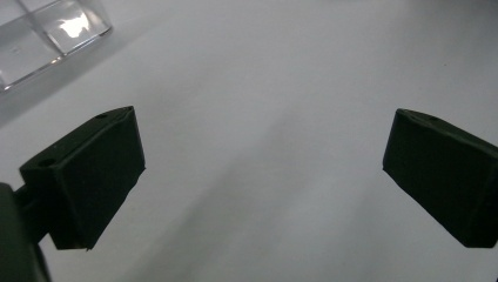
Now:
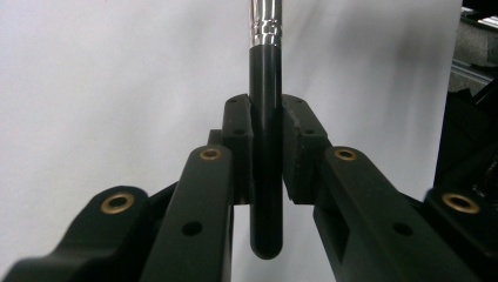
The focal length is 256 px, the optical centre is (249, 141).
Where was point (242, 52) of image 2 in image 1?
out of view
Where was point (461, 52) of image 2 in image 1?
out of view
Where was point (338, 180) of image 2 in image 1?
on the gripper
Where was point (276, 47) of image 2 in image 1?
moved
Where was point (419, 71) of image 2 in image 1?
out of view
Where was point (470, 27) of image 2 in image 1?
out of view
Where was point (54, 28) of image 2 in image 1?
out of view
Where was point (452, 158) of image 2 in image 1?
out of view
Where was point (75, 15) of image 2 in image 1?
out of view
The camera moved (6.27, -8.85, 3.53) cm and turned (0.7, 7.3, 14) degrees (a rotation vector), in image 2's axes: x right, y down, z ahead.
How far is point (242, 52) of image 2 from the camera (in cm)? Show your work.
Match in image 1: out of view, so can't triangulate
Depth by eye ~ 22.1 cm
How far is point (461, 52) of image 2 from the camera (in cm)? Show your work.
Match in image 1: out of view, so can't triangulate
Depth by eye ~ 141.7 cm
